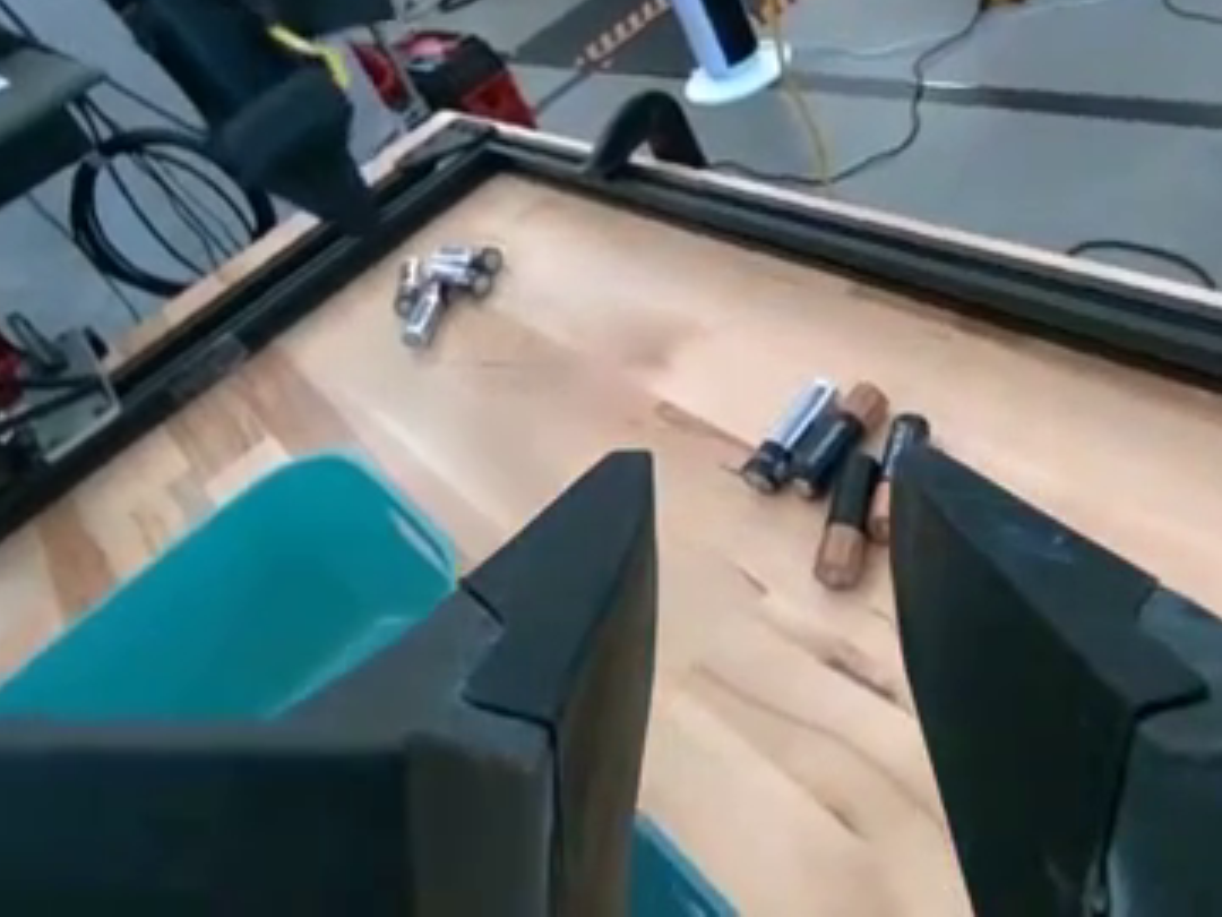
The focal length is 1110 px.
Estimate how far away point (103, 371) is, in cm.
72.3
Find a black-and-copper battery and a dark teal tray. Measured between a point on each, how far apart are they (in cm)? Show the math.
Black-and-copper battery: pixel (768, 460), depth: about 40.5 cm
Dark teal tray: pixel (317, 565), depth: about 41.4 cm
Difference across the image: about 17.4 cm
Depth difference = 41.4 - 40.5 = 0.9 cm
Total distance = sqrt(difference across the image^2 + depth difference^2) = sqrt(17.4^2 + 0.9^2) = 17.4 cm
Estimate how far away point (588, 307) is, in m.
0.567
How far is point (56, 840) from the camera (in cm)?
3.6
